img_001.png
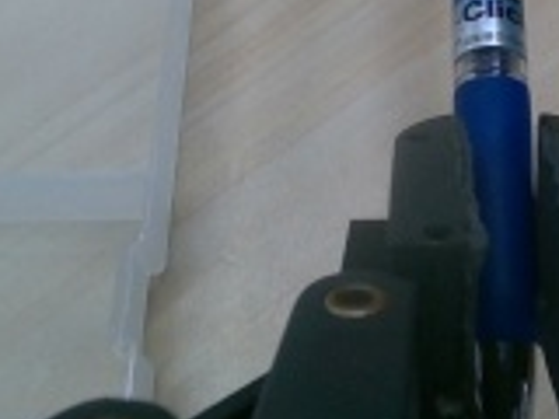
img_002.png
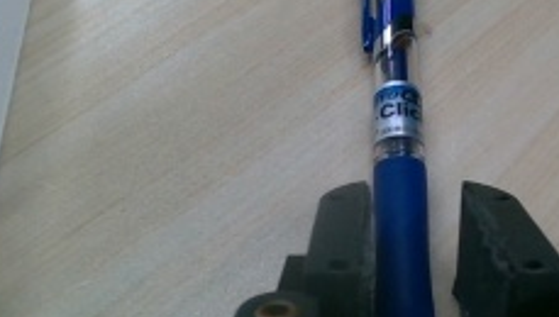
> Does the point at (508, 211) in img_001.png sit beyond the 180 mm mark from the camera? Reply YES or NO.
NO.
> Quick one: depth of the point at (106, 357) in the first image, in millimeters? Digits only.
152
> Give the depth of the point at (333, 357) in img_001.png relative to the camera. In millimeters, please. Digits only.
66
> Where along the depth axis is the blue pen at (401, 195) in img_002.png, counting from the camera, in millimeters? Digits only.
95
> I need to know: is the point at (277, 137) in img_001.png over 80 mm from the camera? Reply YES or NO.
YES.
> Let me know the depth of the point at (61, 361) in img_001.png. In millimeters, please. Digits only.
152
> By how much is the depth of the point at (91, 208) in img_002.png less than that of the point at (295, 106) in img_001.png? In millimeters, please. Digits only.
47
